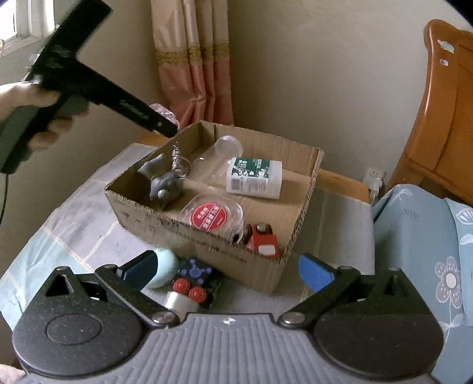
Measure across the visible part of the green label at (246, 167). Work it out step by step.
True span ≈ 5.4 cm
Endpoints: (233, 166), (269, 169)
Span in pixels = √((269 - 233)² + (169 - 166)²) = 36 px
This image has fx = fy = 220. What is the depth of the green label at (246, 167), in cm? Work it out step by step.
Distance from the camera = focal length × true span / span in pixels = 220 × 5.4 / 36 = 33.0 cm
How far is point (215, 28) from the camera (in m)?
0.55
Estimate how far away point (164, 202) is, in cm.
31.6
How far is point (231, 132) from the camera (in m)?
0.41
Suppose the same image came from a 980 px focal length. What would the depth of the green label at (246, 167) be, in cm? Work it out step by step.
Distance from the camera = focal length × true span / span in pixels = 980 × 5.4 / 36 = 147.0 cm
